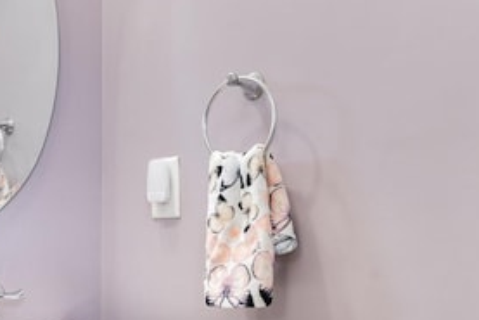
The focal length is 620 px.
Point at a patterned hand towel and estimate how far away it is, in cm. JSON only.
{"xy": [244, 227], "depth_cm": 116.1}
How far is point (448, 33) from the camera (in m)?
1.064
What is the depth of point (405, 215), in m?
1.101
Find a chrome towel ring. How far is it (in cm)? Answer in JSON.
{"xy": [251, 94], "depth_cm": 126.1}
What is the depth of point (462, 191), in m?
1.052
